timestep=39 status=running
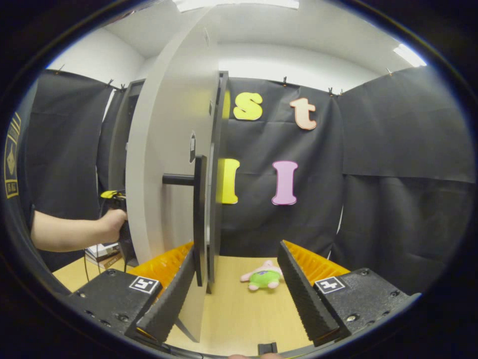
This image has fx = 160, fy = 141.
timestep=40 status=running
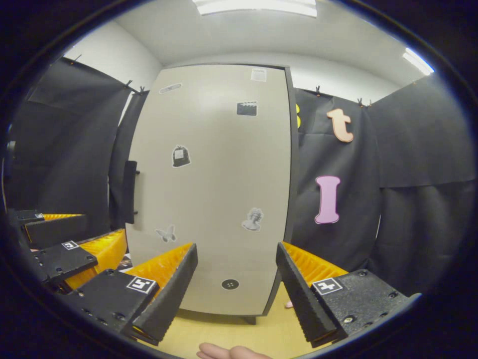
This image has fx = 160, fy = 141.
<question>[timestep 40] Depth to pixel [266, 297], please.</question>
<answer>I'd say 31 cm.</answer>
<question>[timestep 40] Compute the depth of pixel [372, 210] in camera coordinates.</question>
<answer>Close to 76 cm.</answer>
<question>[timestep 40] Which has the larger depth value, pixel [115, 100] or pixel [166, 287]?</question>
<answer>I'd go with pixel [115, 100].</answer>
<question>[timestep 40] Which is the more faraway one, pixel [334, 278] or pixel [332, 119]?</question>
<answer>That's pixel [332, 119].</answer>
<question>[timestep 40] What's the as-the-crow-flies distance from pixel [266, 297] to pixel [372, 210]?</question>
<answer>Around 94 cm, point to point.</answer>
